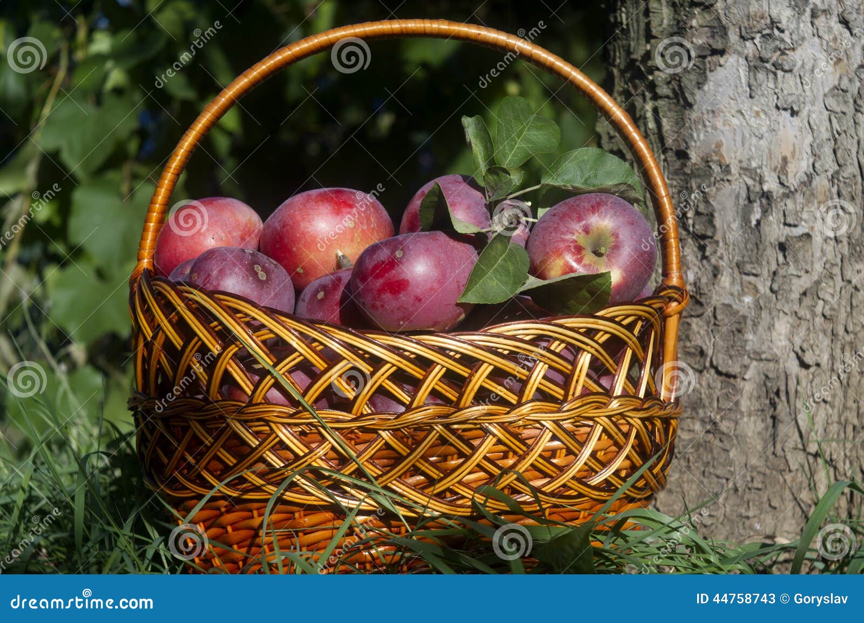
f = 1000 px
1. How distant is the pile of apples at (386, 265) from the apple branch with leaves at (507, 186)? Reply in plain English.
The distance separating the apple branch with leaves at (507, 186) and the pile of apples at (386, 265) is roughly 3.7 inches.
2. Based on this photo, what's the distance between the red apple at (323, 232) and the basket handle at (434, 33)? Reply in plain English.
The basket handle at (434, 33) lies at a distance from the red apple at (323, 232) of about 5.4 inches.
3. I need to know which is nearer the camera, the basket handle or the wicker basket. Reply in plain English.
Of the basket handle and the wicker basket, the lower depth value goes to the wicker basket.
